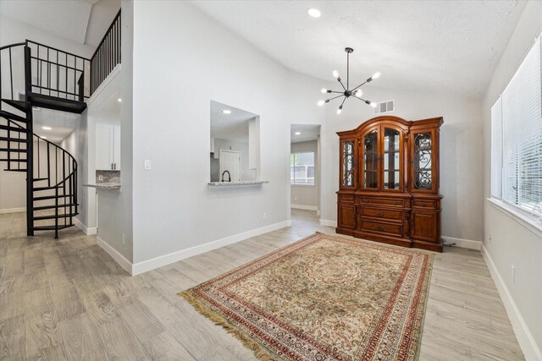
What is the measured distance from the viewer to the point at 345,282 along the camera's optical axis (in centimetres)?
242

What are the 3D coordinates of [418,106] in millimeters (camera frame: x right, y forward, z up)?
(2686, 4008, 1354)

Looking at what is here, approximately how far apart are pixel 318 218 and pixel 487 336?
4.46 metres

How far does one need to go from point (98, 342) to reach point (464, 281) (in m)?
3.53

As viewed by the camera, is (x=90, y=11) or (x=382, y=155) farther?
(x=90, y=11)

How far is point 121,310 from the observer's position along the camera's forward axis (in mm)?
1942

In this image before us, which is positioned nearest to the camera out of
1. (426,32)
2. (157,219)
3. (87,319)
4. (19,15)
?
(87,319)

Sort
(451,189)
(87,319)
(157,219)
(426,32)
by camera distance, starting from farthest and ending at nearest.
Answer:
(451,189), (157,219), (426,32), (87,319)

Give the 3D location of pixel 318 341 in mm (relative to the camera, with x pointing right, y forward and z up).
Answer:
(334, 1567, -1144)

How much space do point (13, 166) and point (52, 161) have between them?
1.07m

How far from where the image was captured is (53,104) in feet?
13.9

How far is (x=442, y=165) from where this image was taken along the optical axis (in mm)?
3812

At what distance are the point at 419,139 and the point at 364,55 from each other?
167 cm

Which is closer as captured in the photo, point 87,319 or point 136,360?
point 136,360

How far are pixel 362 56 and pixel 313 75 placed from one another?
1794 millimetres

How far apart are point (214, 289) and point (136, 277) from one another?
3.36 ft

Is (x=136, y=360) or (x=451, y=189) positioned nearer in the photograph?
(x=136, y=360)

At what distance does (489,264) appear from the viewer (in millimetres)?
2771

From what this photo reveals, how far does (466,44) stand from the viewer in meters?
2.29

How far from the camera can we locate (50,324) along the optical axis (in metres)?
1.76

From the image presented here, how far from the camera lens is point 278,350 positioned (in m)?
1.49

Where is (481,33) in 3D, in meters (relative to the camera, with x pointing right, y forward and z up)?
(1.98, 2.07, 1.38)

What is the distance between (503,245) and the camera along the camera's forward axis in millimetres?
2225
